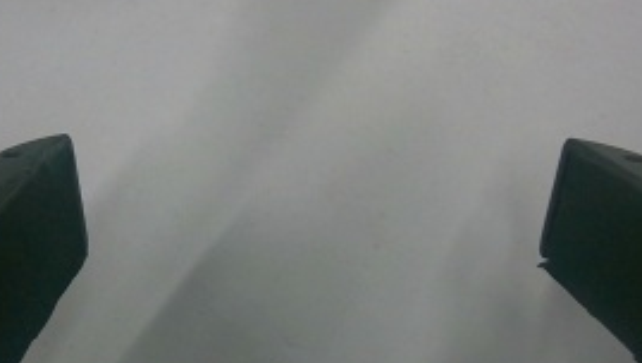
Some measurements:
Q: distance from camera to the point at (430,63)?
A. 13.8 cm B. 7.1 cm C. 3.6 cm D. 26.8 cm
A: A.
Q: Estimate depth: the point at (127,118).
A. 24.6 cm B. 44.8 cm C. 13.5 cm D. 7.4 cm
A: C.
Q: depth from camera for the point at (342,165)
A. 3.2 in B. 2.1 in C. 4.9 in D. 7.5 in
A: C.
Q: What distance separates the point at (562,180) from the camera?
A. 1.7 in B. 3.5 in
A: B.
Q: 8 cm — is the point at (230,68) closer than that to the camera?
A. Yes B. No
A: B.
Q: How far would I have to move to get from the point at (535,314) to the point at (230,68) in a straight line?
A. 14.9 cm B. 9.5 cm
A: B.
